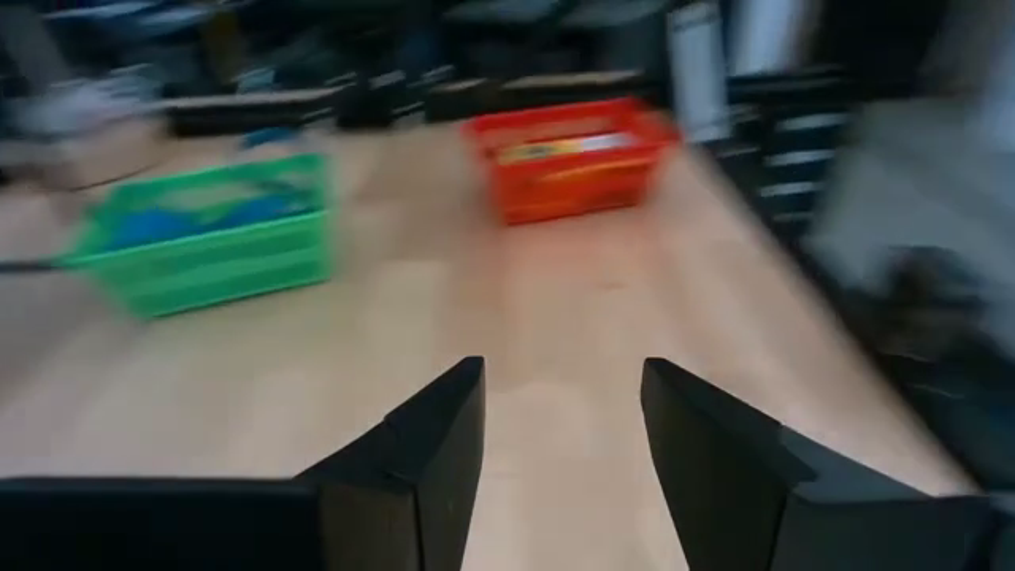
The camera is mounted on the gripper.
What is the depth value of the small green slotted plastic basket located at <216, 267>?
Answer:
About 34.6 centimetres.
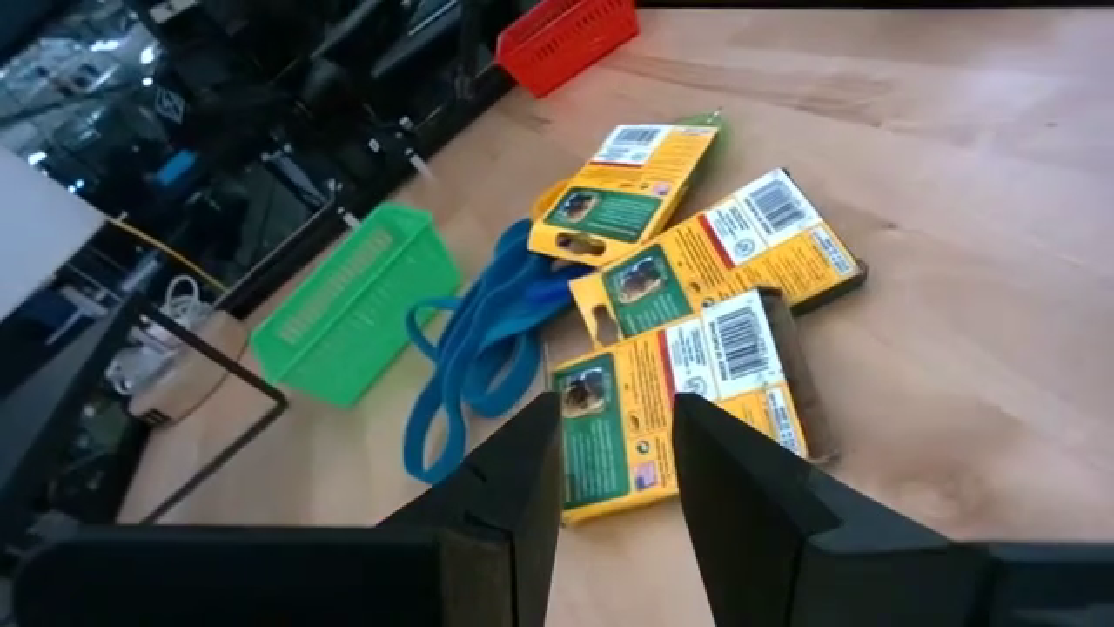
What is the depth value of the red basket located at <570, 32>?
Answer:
About 53.9 centimetres.
